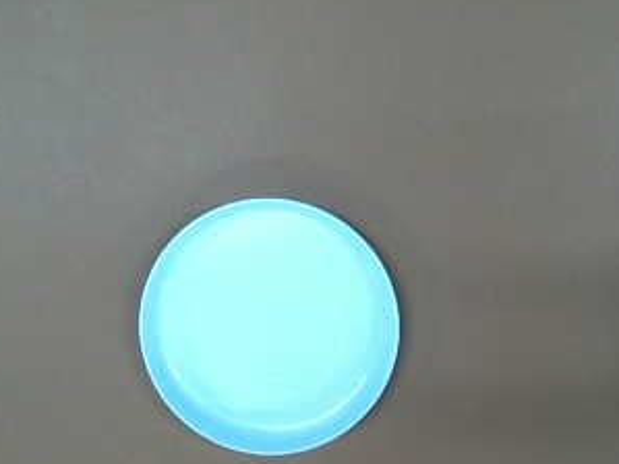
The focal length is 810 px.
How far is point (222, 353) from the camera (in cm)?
59.4
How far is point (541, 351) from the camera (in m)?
0.597
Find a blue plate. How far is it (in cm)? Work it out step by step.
Location: (270, 317)
Endpoints: (139, 327), (398, 327)
Span in pixels = 398 - 139 = 259 px
Real span ≈ 18.7 cm
Distance from the camera = focal length · real span / span in pixels = 810 · 18.7 / 259 = 58.5 cm
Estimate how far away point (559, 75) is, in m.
0.564
